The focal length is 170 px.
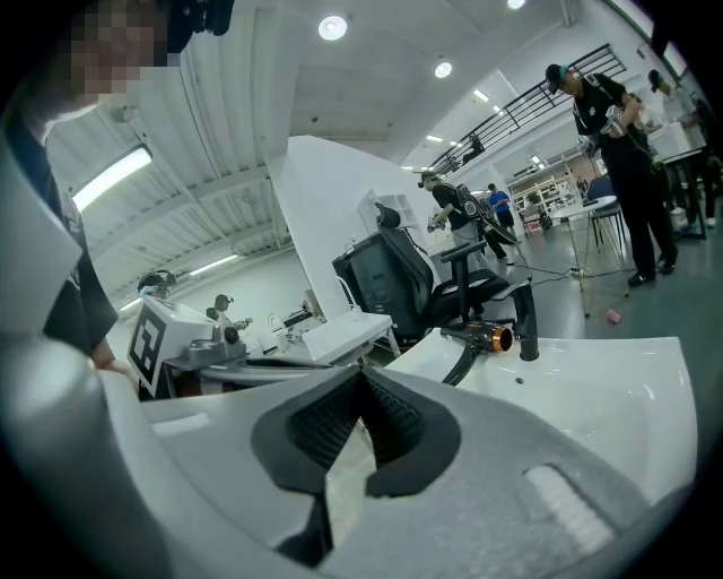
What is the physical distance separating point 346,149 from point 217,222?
2642 mm

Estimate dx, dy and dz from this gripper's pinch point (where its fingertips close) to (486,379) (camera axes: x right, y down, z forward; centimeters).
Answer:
(28.7, 16.3, 19.9)

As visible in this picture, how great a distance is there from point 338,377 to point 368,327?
2.846 feet

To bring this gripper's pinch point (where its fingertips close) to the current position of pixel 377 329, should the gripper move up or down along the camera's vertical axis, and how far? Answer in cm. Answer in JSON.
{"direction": "down", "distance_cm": 20.1}

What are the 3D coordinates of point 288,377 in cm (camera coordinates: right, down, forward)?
(-5.0, 6.5, 10.4)

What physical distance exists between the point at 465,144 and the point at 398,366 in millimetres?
6528

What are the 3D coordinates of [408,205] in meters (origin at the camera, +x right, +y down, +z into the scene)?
(0.841, -1.409, 2.888)

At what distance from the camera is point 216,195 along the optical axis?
5.193ft

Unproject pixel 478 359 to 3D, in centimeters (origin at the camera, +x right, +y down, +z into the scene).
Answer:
(30.1, 19.6, 37.1)

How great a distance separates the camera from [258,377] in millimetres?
101

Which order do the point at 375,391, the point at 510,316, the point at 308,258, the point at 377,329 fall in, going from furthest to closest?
the point at 308,258 > the point at 510,316 > the point at 377,329 > the point at 375,391

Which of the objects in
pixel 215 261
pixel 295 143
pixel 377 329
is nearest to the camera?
pixel 377 329

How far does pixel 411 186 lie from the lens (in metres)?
3.12

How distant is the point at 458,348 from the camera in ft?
1.48

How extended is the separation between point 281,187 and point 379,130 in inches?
210.54

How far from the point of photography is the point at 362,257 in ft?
4.88

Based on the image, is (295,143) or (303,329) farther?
(295,143)

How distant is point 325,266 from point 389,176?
2422 millimetres

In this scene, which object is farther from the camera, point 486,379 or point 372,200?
point 372,200

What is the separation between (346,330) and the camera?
1035mm

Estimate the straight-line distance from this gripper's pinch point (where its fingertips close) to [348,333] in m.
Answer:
0.90

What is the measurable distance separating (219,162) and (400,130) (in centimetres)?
582.1

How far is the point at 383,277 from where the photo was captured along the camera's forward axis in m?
1.37

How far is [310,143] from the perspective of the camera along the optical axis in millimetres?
2449

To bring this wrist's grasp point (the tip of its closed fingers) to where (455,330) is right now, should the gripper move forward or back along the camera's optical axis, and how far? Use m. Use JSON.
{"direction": "forward", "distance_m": 0.350}

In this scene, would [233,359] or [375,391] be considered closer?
[375,391]

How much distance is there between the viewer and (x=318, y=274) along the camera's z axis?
1640 millimetres
